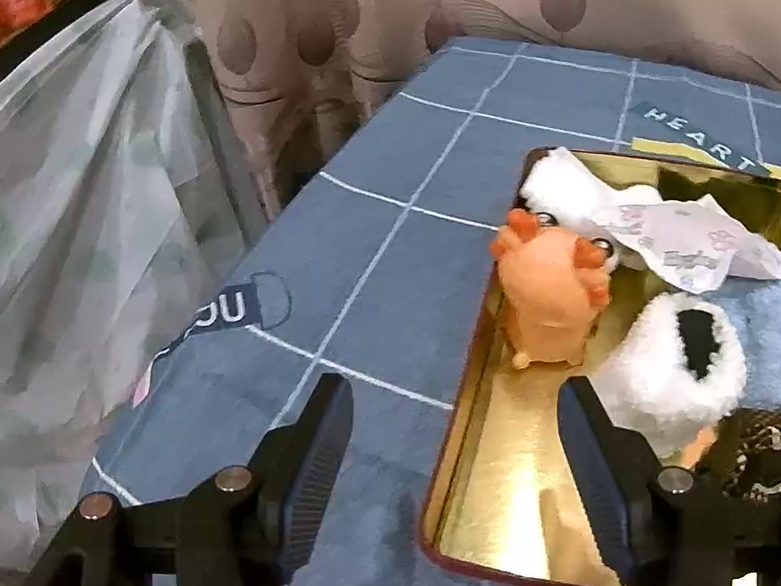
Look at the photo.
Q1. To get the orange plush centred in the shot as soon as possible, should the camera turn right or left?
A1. right

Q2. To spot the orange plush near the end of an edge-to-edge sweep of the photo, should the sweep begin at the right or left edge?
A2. left

